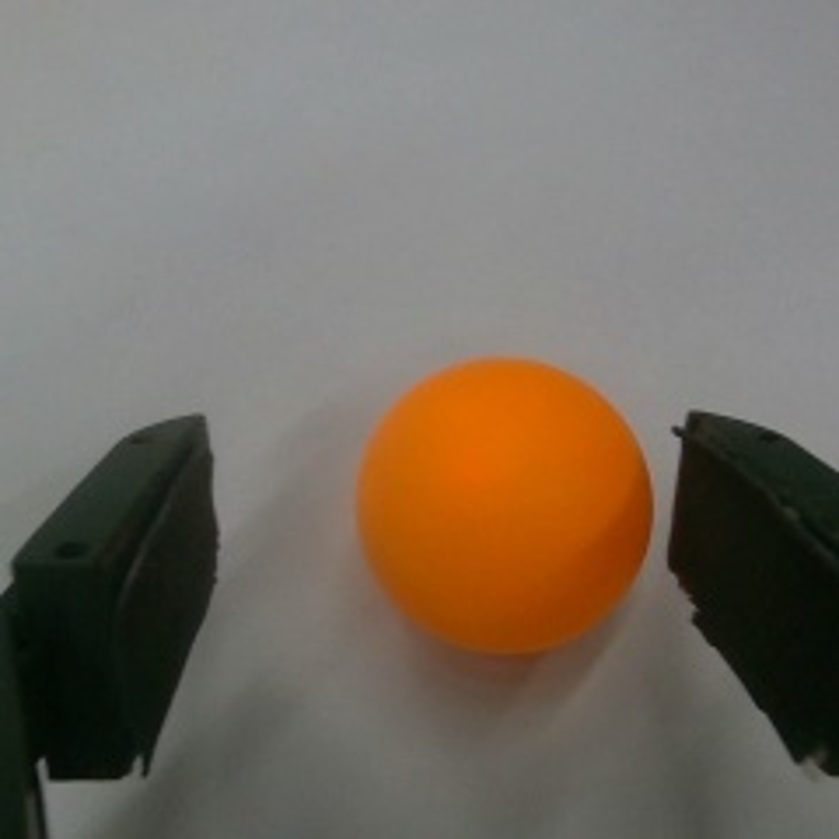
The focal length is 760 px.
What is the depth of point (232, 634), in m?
0.112
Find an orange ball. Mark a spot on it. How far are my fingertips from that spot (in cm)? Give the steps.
Where the fingertips would meet: pixel (435, 470), depth ≈ 11.4 cm
Orange ball: pixel (508, 498), depth ≈ 8.9 cm
Ahead = object depth − fingertip depth = 8.9 − 11.4 = -2.5 cm
Right of the fingertips ≈ 0.6 cm
Down from the fingertips ≈ 0.2 cm
Distance = √(ahead² + right² + down²) = √((-2.5)² + 0.6² + 0.2²) = 2.6 cm
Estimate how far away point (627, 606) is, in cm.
12.0
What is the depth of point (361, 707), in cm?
10.8
